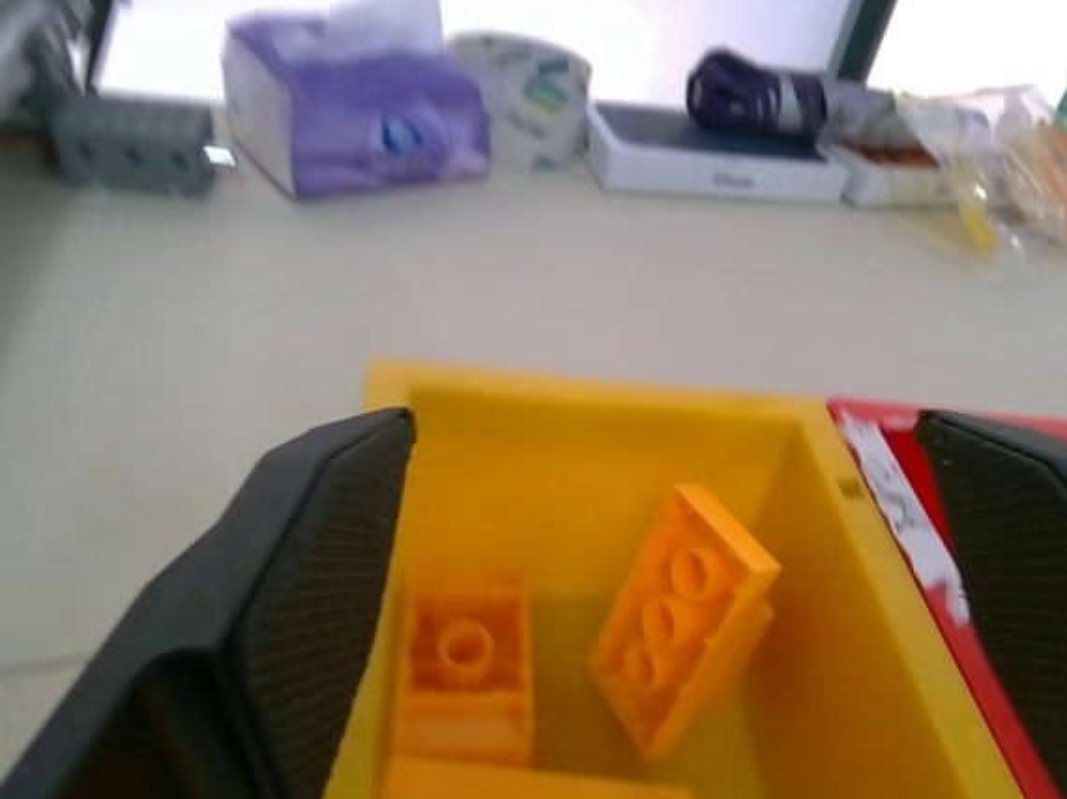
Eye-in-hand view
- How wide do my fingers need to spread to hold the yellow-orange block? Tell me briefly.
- Around 1.3 inches, I'd say.
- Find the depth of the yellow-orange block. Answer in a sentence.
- I'd estimate 6.7 inches.
